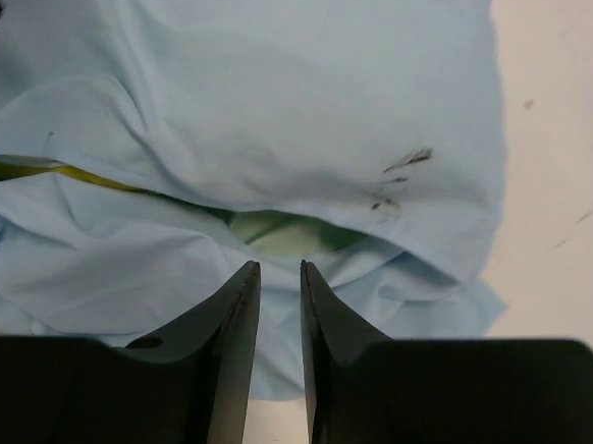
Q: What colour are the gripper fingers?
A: Black
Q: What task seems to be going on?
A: Handling or folding cloth
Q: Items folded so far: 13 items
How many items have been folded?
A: 13 items
Q: What's the z-distance of the spot at (553, 333) from the camera? Roughly is fine.
A: 326 mm.
Q: Need the closer of the spot at (260, 363) and the spot seen at (277, 99) to the camera.
A: The spot seen at (277, 99).
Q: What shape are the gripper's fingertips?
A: They taper to narrow, pointed tips.
Q: Find which of the spot at (497, 119) and the spot at (220, 340) lies farther from the camera.
A: The spot at (497, 119).
